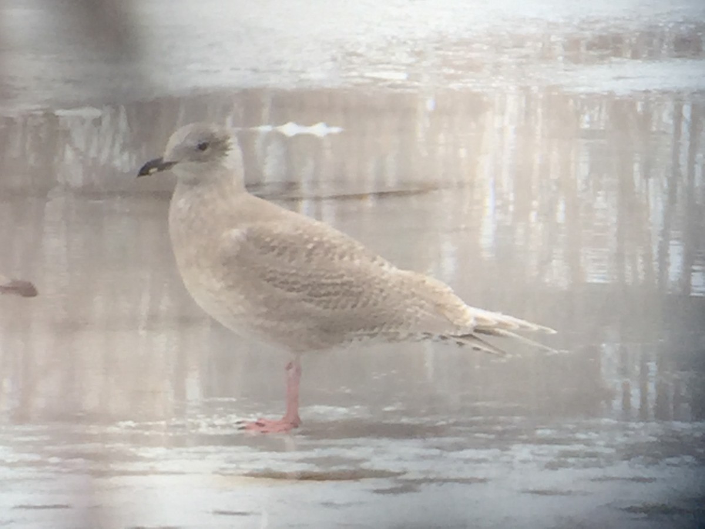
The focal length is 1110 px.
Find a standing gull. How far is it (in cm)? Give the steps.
Position in the image: (296, 270)
Endpoints: (138, 174), (502, 352)
Size in the image = sqrt((502 - 138)**2 + (352 - 174)**2) = 405 px
True size ~ 50.0 cm
Depth = focal length * true size / size in the image = 1110 * 50.0 / 405 = 137.0 cm
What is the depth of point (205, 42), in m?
1.376
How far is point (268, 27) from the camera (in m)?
1.380
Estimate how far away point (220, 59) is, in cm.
138.0
